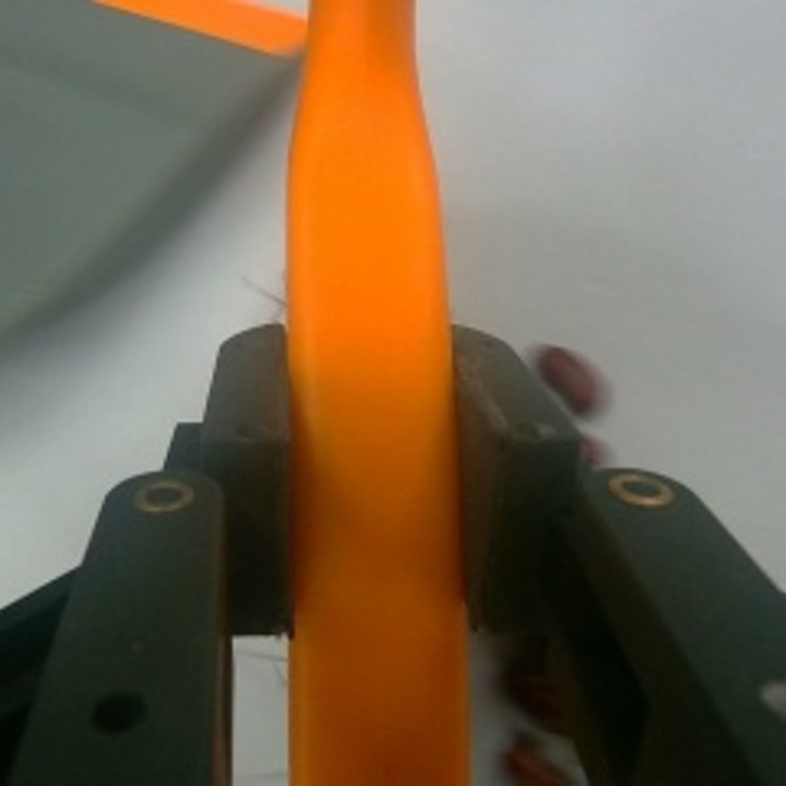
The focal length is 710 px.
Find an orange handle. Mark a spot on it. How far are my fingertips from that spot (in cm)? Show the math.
Where the fingertips would meet: at (363, 434), depth ≈ 11.2 cm
Orange handle: at (378, 650), depth ≈ 7.5 cm
Forward = object depth - fingertip depth = 7.5 - 11.2 = -3.7 cm
Right of the fingertips ≈ -0.1 cm
Down from the fingertips ≈ 2.1 cm
Total distance = √(forward² + right² + down²) = √((-3.7)² + (-0.1)² + 2.1²) = 4.3 cm
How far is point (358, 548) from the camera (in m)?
0.078
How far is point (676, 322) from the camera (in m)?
0.144
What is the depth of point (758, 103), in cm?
14.9
